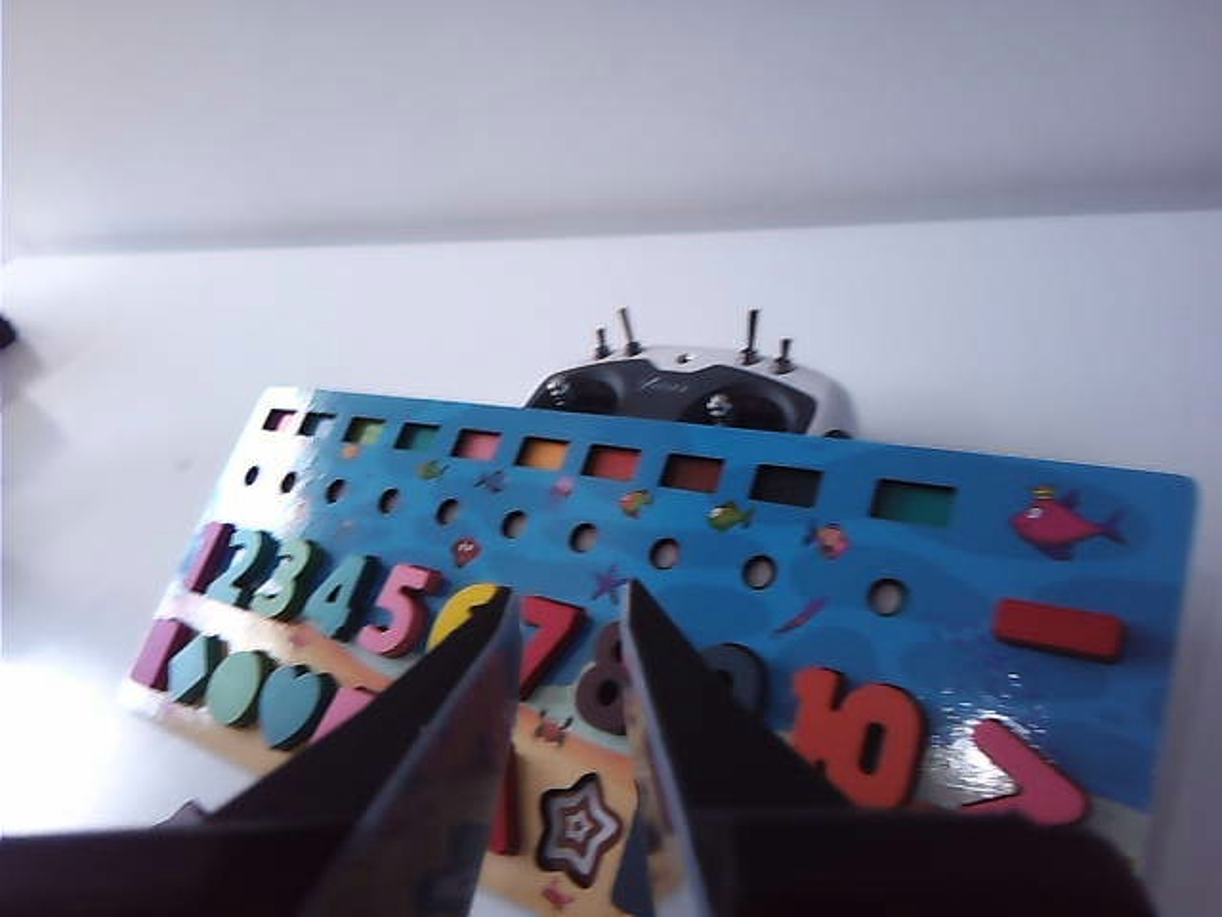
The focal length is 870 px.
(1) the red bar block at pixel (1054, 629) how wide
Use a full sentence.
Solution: The width across the red bar block at pixel (1054, 629) works out to 0.5 inches.
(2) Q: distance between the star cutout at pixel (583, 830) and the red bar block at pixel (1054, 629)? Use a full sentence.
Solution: A string stretched from the star cutout at pixel (583, 830) to the red bar block at pixel (1054, 629) would measure 6.4 inches.
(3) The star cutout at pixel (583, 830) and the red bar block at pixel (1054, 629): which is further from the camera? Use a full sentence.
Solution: Of the star cutout at pixel (583, 830) and the red bar block at pixel (1054, 629), the more remote from the camera is the star cutout.
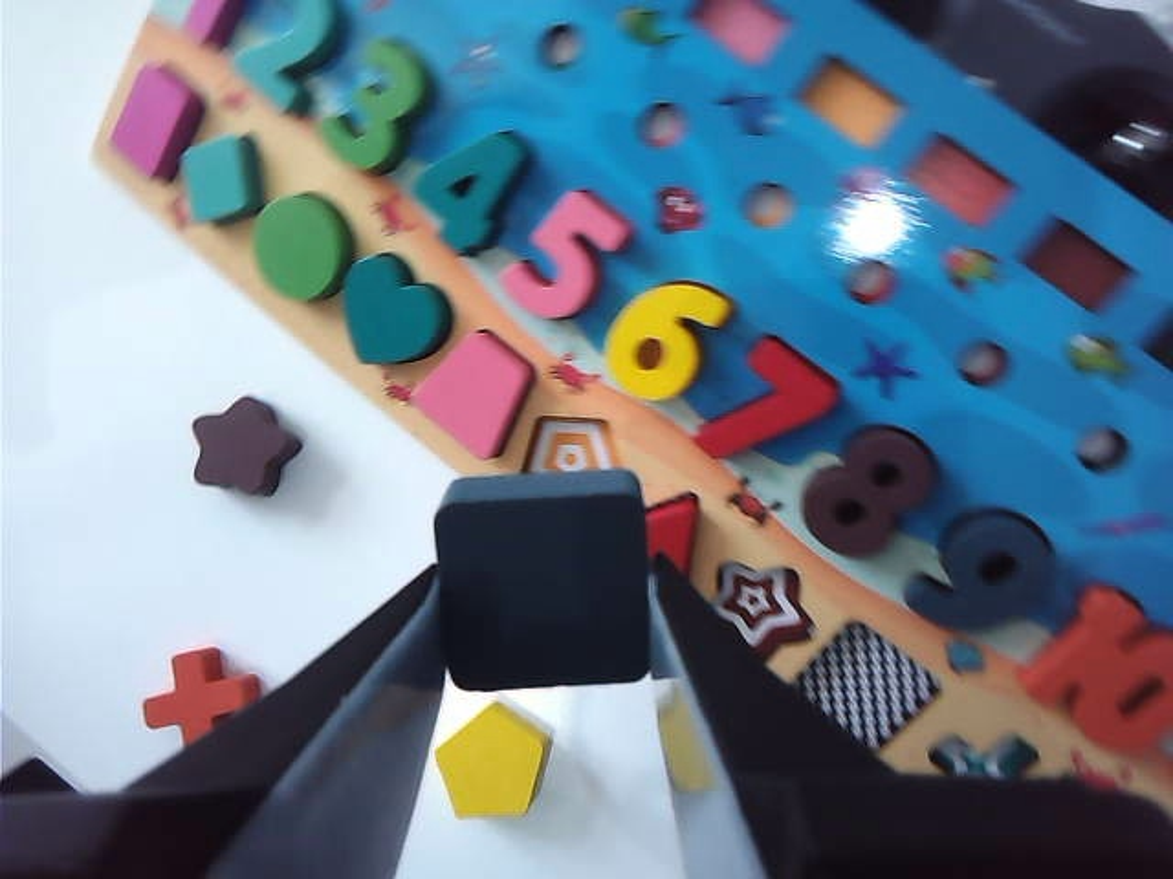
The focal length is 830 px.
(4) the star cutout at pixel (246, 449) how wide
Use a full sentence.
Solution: The width across the star cutout at pixel (246, 449) works out to 1.3 inches.
